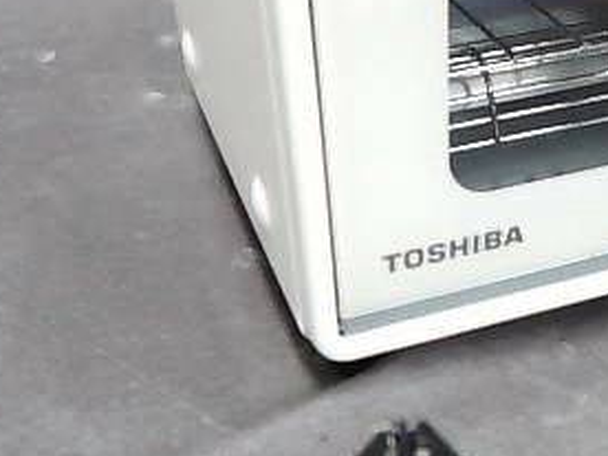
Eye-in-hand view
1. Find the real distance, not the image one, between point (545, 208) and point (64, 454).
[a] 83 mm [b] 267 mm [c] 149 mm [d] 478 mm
c
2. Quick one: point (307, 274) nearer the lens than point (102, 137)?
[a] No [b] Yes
b
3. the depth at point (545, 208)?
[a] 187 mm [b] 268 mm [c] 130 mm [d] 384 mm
b
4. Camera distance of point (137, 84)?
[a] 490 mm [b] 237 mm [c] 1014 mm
a
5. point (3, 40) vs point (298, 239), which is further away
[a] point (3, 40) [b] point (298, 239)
a
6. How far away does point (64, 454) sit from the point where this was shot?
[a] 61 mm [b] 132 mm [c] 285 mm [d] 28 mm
c
